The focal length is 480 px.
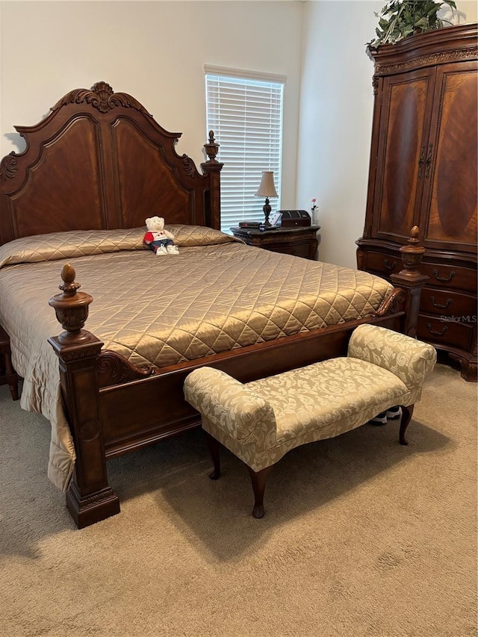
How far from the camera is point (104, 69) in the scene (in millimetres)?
3629

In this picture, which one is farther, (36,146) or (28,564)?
(36,146)

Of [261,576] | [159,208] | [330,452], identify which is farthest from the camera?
[159,208]

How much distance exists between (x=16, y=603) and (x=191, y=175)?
3.36m

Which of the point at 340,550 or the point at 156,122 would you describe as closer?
the point at 340,550

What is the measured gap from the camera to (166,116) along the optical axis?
4.00 m

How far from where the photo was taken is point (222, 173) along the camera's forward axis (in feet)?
14.6

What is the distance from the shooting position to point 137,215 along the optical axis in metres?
3.90

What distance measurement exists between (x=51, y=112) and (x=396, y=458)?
3.17m

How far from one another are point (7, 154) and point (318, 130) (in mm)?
2771

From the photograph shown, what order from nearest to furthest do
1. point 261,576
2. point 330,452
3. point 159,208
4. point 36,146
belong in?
point 261,576 → point 330,452 → point 36,146 → point 159,208

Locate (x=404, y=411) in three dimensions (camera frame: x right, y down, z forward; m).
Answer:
(0.80, 0.45, 2.34)

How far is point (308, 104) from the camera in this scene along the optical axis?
4703 millimetres

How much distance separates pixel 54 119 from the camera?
3.42 m

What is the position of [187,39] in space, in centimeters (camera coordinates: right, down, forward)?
(-43, -229, 395)

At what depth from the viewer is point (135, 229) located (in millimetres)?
3686

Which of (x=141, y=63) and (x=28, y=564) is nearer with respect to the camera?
(x=28, y=564)

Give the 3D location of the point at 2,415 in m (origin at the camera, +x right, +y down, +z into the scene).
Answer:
(-1.32, 0.54, 2.69)

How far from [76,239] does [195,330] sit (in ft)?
5.47

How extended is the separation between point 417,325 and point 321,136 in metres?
2.16

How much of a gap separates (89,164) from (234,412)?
267cm

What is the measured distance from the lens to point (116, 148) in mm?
3691

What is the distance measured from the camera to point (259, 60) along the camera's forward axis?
4406mm
